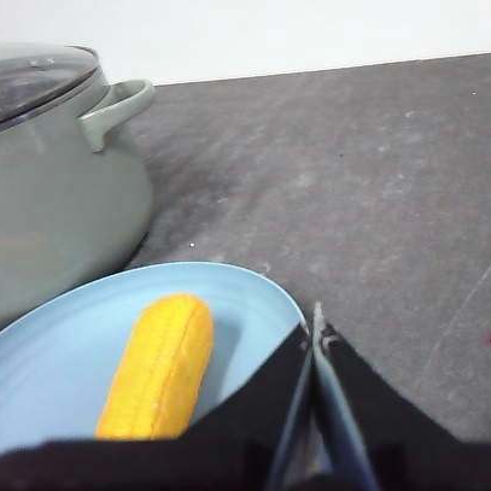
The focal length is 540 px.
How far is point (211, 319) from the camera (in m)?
0.308
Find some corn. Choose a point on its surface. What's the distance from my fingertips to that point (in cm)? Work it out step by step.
Where the fingertips would meet: at (314, 334), depth ≈ 13.4 cm
Corn: at (156, 383), depth ≈ 25.2 cm
Forward = object depth - fingertip depth = 25.2 - 13.4 = 11.8 cm
Right of the fingertips ≈ -7.3 cm
Down from the fingertips ≈ 4.5 cm
Total distance = √(forward² + right² + down²) = √(11.8² + (-7.3)² + 4.5²) = 14.6 cm
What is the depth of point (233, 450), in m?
0.056
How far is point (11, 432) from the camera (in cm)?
28.6
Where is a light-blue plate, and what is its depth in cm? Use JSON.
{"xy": [33, 387], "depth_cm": 31.1}
